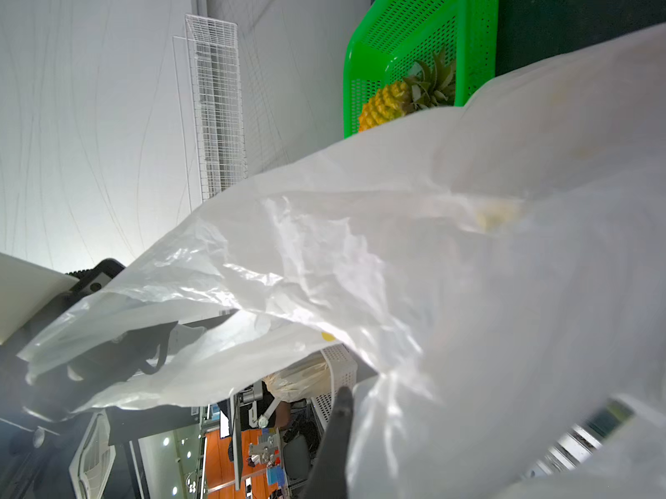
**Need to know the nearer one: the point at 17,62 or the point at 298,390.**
the point at 17,62

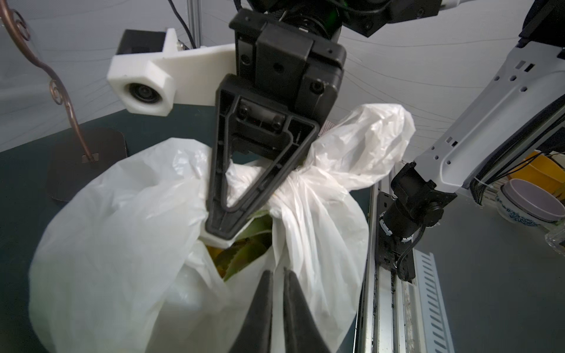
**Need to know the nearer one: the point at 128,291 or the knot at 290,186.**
the point at 128,291

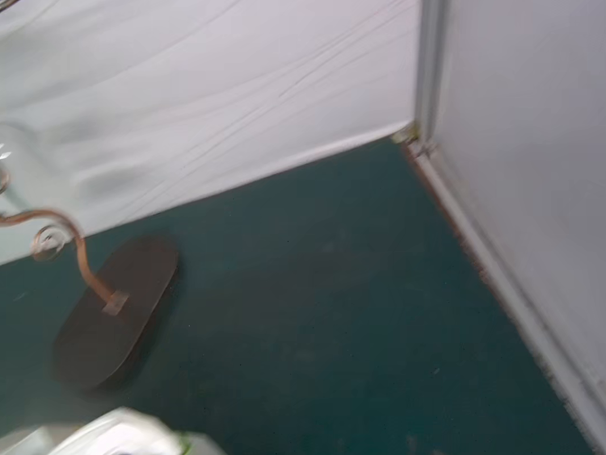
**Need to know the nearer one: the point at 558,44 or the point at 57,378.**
the point at 558,44

